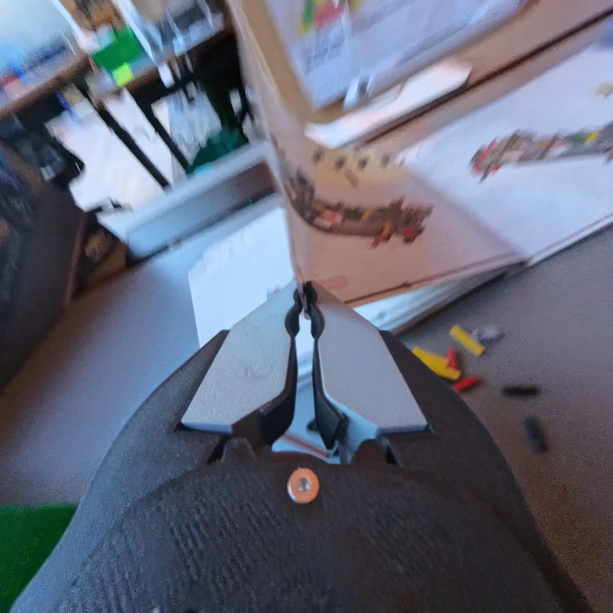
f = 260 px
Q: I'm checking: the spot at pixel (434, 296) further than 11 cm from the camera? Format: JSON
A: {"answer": true}
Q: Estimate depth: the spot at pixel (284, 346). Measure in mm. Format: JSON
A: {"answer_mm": 88}
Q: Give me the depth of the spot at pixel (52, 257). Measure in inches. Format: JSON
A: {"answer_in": 13.3}
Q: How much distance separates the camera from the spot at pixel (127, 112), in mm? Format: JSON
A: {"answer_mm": 3264}
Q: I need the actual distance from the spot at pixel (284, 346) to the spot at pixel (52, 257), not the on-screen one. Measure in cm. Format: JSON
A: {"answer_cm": 41.7}
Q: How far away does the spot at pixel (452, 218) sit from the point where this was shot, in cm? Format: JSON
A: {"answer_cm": 22.3}
